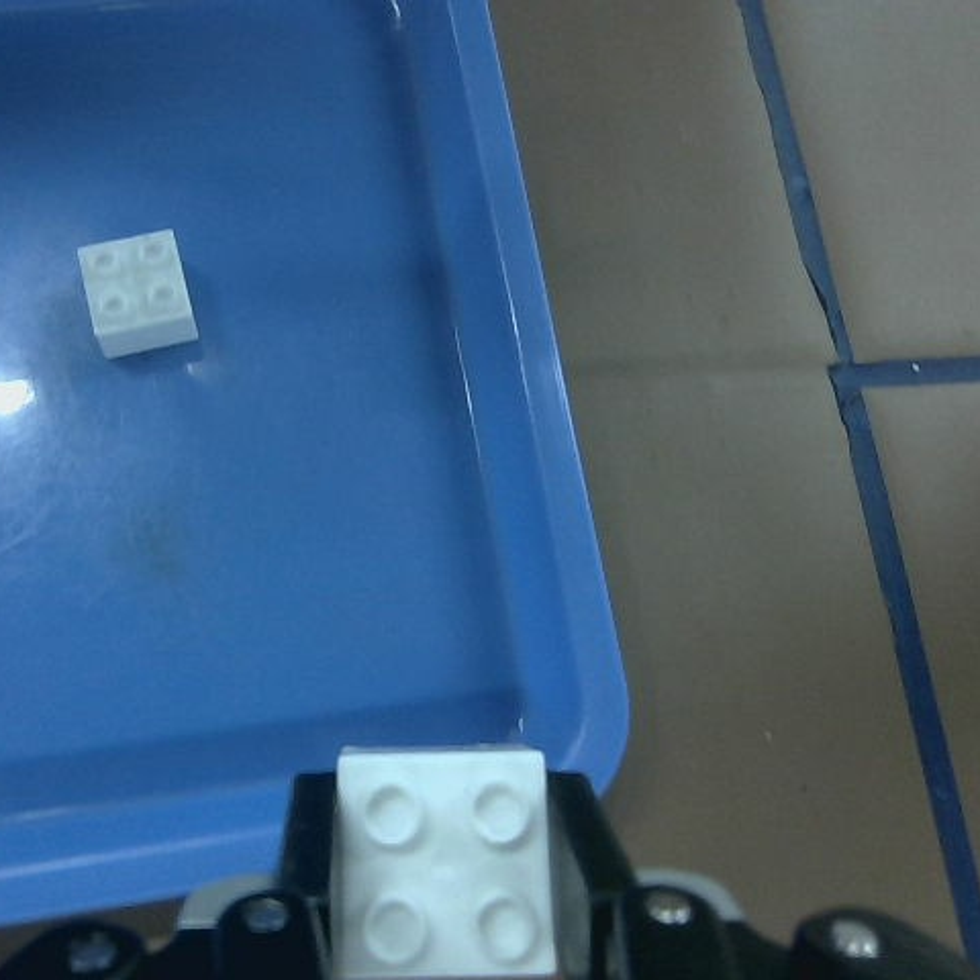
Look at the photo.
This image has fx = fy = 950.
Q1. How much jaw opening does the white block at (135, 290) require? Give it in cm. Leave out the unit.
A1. 3.2

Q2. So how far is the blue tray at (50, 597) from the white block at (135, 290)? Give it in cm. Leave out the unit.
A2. 10.2

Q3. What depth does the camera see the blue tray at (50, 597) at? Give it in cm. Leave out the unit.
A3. 30.1

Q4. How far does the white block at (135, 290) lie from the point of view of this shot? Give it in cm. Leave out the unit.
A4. 30.9

